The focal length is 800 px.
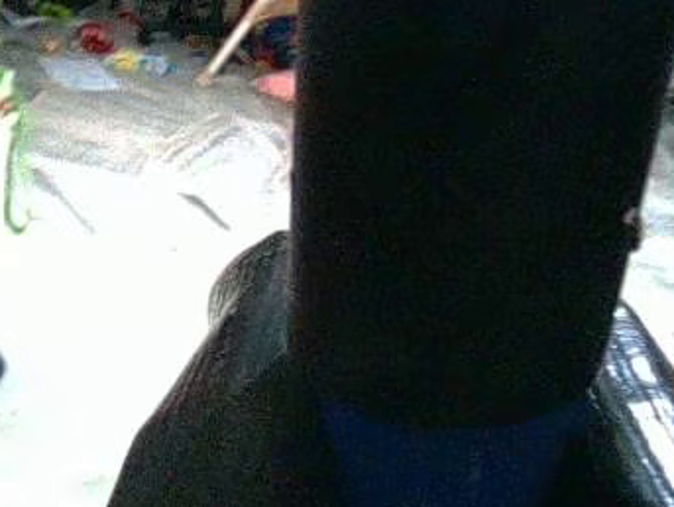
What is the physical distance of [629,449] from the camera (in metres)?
0.06

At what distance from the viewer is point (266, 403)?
0.06 metres

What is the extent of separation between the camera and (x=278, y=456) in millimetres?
60

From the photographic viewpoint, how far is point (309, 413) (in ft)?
0.20

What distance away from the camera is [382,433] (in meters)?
0.06

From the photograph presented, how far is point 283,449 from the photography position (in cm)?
6.1

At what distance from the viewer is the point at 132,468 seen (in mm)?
75

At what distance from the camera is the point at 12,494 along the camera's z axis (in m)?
1.06

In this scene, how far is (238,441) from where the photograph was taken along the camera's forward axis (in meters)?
0.06
